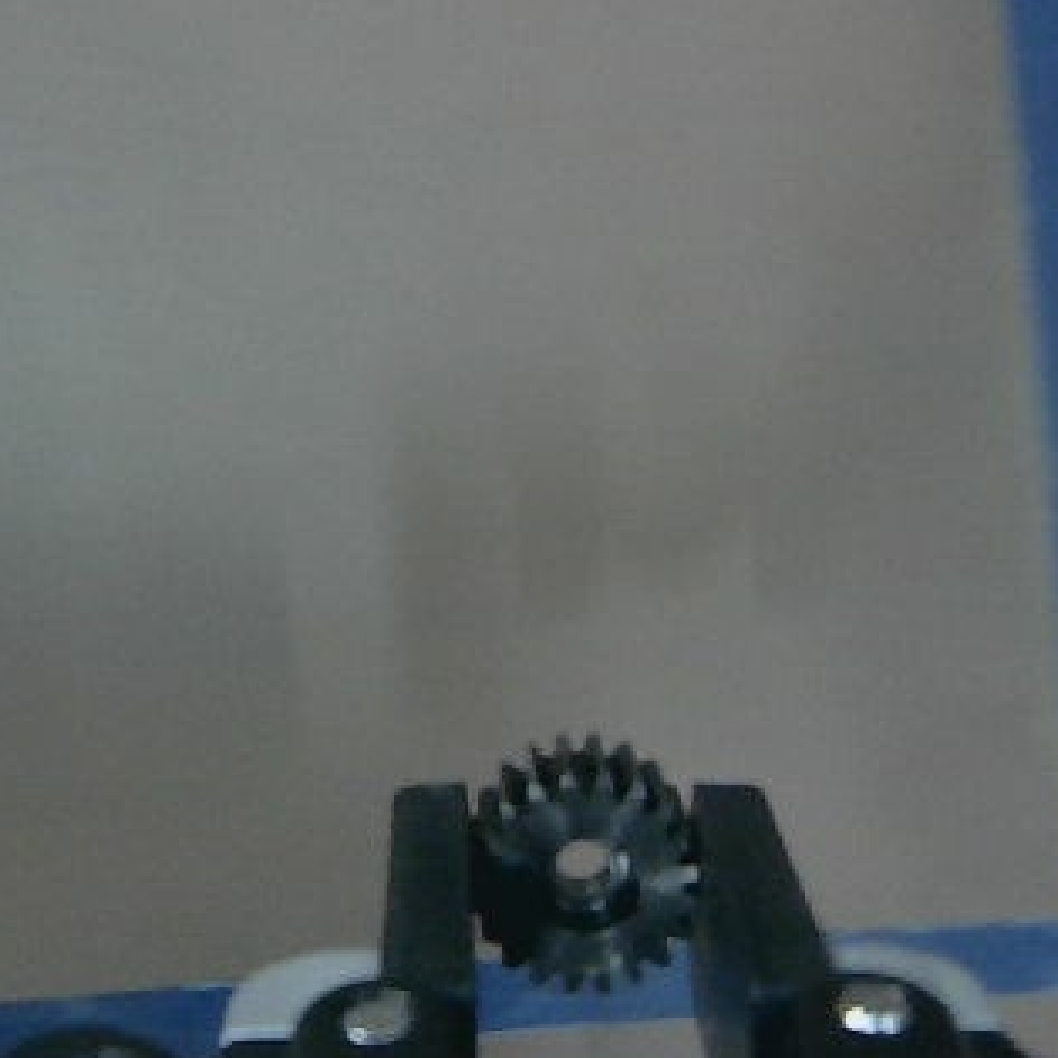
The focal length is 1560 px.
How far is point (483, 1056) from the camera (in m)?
0.109
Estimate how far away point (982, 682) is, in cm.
20.0
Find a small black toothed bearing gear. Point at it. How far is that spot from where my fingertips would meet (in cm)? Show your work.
Where the fingertips would meet: at (578, 883), depth ≈ 16.0 cm
Small black toothed bearing gear: at (587, 840), depth ≈ 14.1 cm
Ahead = object depth - fingertip depth = 14.1 - 16.0 = -1.9 cm
Right of the fingertips ≈ -0.1 cm
Down from the fingertips ≈ -1.1 cm
Straight-line distance = √(ahead² + right² + down²) = √((-1.9)² + (-0.1)² + (-1.1)²) = 2.2 cm
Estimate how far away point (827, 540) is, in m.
0.198
